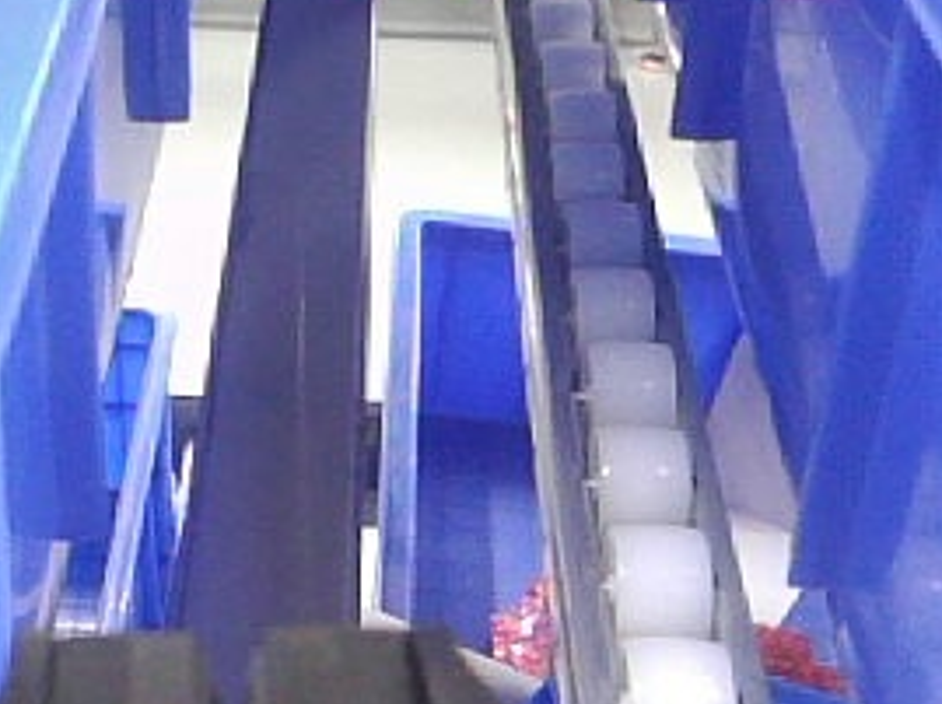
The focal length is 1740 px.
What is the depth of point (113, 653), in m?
0.106
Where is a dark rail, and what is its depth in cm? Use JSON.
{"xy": [292, 236], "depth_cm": 47.2}
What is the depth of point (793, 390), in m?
0.416
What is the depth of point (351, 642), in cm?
11.0
